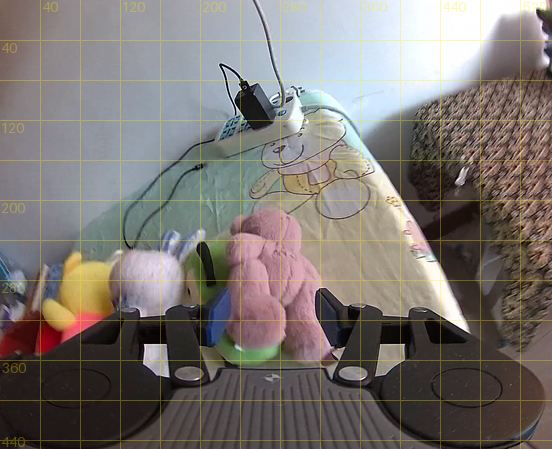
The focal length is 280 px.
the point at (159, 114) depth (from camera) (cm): 52.5
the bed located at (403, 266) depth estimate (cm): 23.3
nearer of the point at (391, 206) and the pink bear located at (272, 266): pink bear located at (272, 266)
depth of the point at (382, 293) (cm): 22.8
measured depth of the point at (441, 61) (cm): 49.3
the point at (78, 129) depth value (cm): 49.6
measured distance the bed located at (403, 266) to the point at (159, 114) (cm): 53.8
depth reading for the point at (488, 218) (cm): 36.1
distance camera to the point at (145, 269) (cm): 22.2
